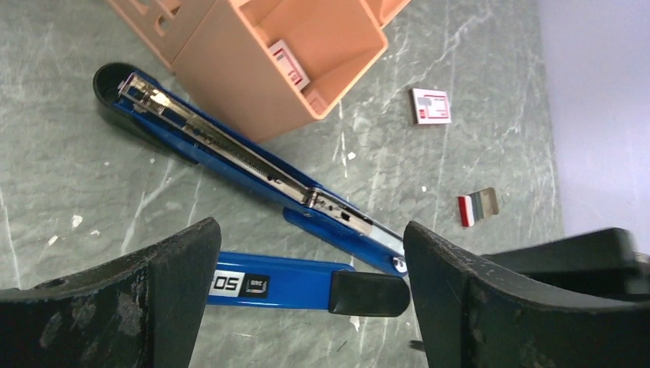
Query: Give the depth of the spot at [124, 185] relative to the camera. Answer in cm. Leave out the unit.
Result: 18.4
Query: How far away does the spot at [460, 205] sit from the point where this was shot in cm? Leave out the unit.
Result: 40.8
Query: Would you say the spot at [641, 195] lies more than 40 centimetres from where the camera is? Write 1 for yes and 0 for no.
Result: 1
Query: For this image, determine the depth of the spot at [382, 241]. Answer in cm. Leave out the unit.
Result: 27.2
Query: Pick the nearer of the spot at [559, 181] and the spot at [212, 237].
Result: spot at [212, 237]
